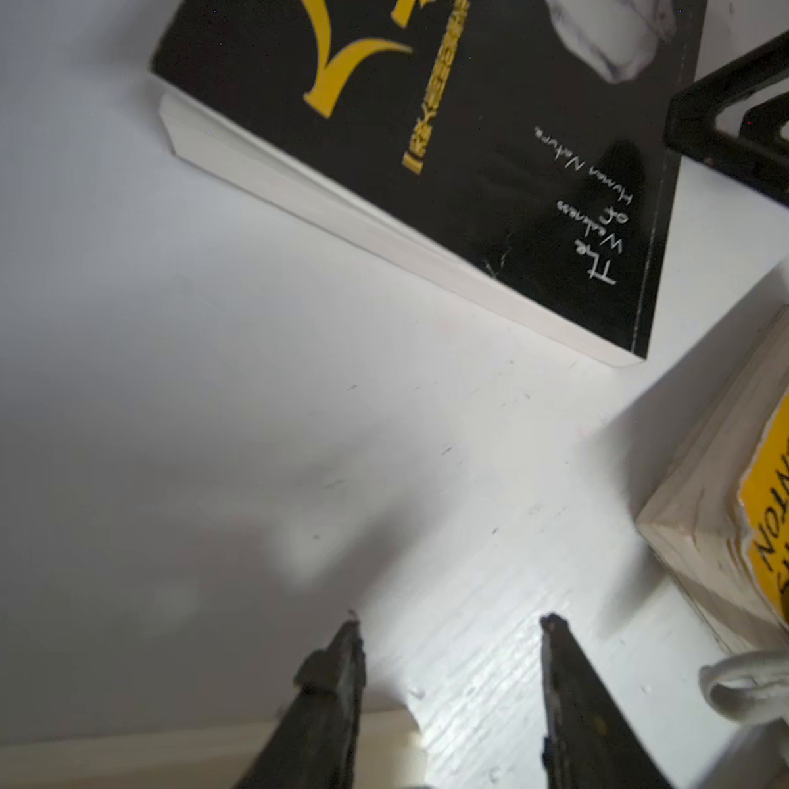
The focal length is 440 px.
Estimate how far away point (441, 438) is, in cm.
13.1
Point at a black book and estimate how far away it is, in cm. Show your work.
Location: (456, 129)
Edges: (162, 99), (674, 184)
Span in the image = sqrt((674 - 162)^2 + (184 - 99)^2) = 519 px
Physical span ≈ 15.7 cm
Distance = focal length * physical span / span in the image = 440 * 15.7 / 519 = 13.3 cm
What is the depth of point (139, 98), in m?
0.11
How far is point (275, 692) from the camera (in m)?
0.10
